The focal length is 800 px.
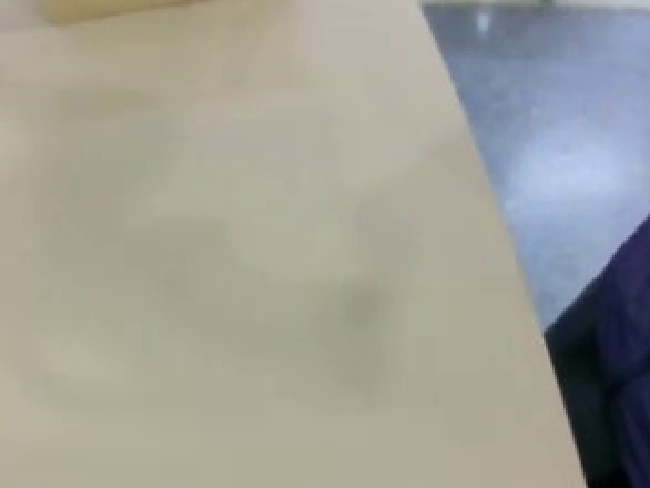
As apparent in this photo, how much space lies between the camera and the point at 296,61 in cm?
70.8

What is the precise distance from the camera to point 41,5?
0.74 metres

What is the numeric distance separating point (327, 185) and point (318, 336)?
0.13m

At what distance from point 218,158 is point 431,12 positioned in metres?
1.74

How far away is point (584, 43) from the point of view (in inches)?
88.02

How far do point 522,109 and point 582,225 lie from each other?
365mm

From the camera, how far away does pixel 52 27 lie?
72.5 cm

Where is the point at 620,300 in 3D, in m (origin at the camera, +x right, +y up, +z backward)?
(0.257, -0.043, -0.672)

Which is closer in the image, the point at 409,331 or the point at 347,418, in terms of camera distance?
the point at 347,418

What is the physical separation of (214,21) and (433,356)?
385mm

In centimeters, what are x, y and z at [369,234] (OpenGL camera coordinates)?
(3.3, 0.8, -60.1)

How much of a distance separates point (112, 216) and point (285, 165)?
0.461 feet

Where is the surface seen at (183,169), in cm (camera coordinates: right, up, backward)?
(-11.0, 5.9, -62.7)

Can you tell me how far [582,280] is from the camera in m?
1.75

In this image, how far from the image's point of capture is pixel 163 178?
0.62m

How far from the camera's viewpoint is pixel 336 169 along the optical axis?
0.64 m

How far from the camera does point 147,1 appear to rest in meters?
0.74

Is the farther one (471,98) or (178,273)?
(471,98)

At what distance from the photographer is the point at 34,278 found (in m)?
0.56

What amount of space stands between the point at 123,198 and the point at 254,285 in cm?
12.8

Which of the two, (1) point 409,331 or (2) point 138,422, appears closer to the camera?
(2) point 138,422

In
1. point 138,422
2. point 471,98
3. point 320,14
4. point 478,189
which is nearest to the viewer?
point 138,422

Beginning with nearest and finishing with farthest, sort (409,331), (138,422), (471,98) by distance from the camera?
(138,422), (409,331), (471,98)
